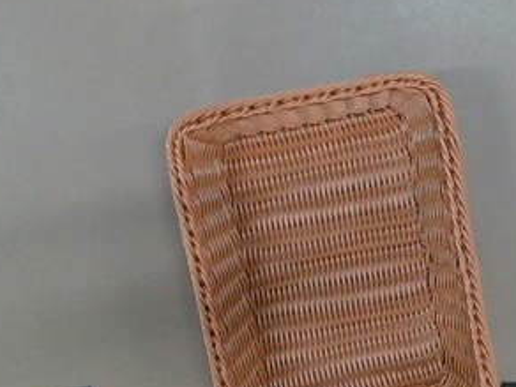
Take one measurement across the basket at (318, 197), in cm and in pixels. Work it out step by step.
Actual size ≈ 23.8 cm
Edges: (199, 303), (473, 253)
Apparent size = √((473 - 199)² + (303 - 253)²) = 279 px
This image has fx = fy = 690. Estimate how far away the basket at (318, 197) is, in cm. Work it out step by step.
Depth = focal length × actual size / apparent size = 690 × 23.8 / 279 = 58.9 cm
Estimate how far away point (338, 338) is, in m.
0.65
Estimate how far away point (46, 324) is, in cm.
65.5
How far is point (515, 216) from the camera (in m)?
0.63
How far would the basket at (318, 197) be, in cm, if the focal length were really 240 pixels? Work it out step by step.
Depth = focal length × actual size / apparent size = 240 × 23.8 / 279 = 20.5 cm
